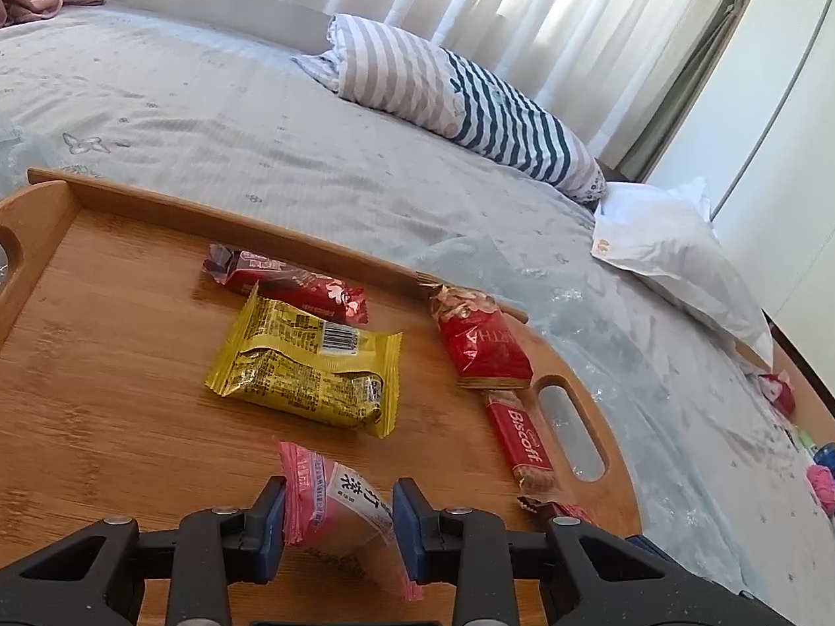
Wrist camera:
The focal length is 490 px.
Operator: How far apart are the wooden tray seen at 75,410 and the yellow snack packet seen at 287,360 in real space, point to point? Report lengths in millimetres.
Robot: 97 mm.
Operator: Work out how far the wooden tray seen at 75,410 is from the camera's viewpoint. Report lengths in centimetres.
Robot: 17.1 cm.
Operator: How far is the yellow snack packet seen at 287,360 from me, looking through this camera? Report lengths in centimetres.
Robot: 22.4 cm.
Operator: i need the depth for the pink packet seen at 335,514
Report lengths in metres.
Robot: 0.143 m.
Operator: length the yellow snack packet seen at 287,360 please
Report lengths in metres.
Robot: 0.083 m.
